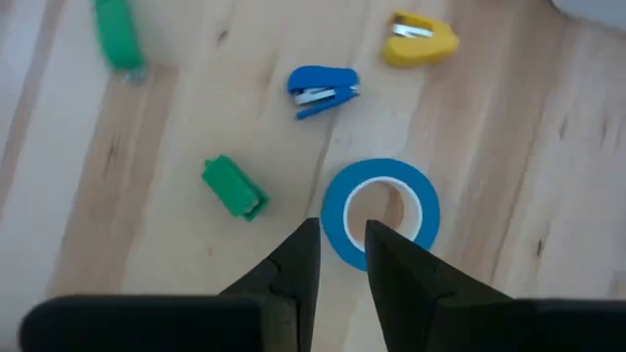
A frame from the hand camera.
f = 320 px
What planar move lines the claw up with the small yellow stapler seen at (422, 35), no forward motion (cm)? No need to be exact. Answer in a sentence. Aiming the tool tip at the small yellow stapler seen at (422, 35) without moving forward requires 5 cm right and 7 cm up.
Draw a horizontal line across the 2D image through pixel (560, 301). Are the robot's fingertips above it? Yes.
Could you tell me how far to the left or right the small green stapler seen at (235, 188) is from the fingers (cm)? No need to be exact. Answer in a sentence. The sideways correction needed to align the end effector with the small green stapler seen at (235, 188) is 5 cm left.
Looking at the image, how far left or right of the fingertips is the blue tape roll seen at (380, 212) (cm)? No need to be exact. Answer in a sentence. To line the gripper up with the blue tape roll seen at (380, 212), it needs to move 3 cm right.
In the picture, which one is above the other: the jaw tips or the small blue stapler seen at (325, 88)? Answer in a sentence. In the picture, the small blue stapler seen at (325, 88) is above the jaw tips.
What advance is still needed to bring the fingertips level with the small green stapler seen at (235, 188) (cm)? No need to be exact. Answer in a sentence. Along where the gripper points, the separation between its tips and the small green stapler seen at (235, 188) is 6 cm.
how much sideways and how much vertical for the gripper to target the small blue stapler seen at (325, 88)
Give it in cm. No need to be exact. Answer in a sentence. The planar move that aligns the end effector with the small blue stapler seen at (325, 88) is 0 cm left and 4 cm up.
